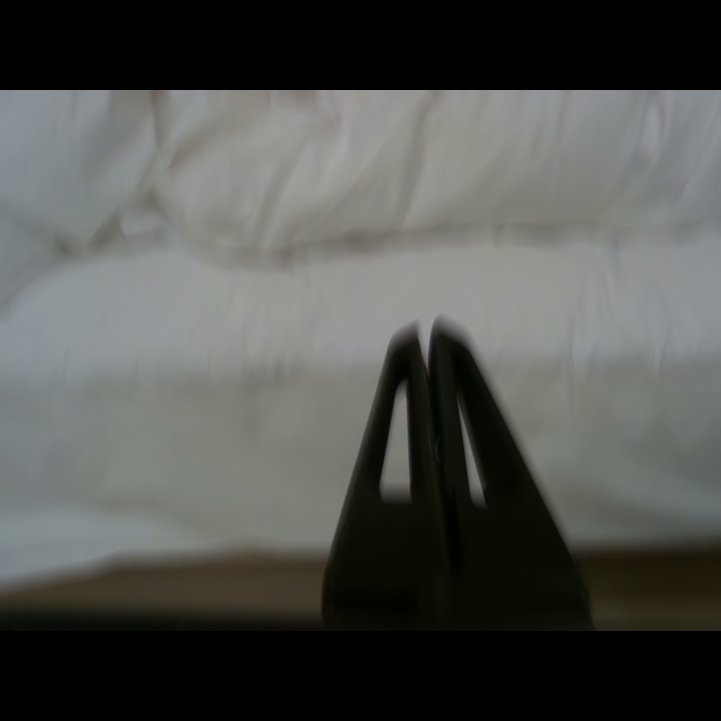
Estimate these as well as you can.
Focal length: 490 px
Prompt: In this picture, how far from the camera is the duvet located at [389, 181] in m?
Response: About 0.42 m.

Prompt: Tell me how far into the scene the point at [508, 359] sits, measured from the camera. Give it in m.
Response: It's roughly 0.40 m from the lens.

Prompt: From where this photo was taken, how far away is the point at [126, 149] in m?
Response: 0.45 m or so.

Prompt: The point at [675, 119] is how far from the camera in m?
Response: 0.44 m or so.

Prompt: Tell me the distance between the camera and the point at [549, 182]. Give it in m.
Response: About 0.44 m from the camera.

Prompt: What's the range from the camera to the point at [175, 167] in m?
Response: 0.48 m from the camera.

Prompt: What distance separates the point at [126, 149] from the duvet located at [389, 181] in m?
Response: Estimated: 0.24 m.

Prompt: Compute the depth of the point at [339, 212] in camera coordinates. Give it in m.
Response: Its depth is about 0.42 m.

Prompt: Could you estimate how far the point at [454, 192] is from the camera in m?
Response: Roughly 0.44 m from the viewpoint.

